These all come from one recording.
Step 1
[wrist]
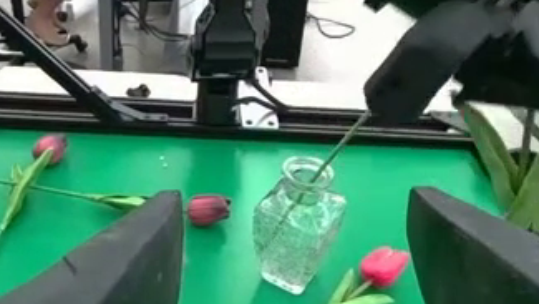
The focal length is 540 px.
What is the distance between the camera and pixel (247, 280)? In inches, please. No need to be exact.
21 in

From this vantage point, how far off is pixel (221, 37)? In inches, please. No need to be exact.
25 in

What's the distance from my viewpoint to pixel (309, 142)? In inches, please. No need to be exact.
29 in

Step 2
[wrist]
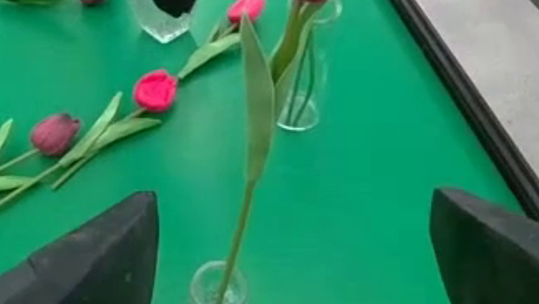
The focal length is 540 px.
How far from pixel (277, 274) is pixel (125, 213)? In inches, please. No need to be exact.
15 in

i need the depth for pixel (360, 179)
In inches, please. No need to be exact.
21 in

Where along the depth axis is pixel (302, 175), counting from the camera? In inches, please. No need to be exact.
21 in

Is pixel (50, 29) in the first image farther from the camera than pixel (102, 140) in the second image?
Yes

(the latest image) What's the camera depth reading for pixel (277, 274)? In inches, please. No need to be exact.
18 in

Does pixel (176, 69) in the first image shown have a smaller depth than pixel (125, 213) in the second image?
No

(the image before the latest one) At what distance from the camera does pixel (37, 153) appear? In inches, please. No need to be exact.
24 in

